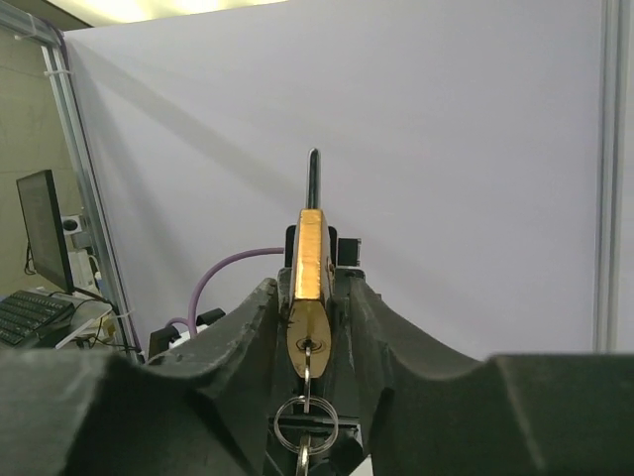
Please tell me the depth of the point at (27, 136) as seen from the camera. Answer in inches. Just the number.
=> 115.3
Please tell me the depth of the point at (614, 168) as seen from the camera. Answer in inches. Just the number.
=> 29.1
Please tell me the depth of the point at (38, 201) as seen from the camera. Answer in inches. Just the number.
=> 27.1
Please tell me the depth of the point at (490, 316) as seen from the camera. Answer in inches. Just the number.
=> 32.5
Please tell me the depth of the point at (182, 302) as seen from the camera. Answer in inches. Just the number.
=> 32.8
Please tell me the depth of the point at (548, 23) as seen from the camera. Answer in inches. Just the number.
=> 27.2
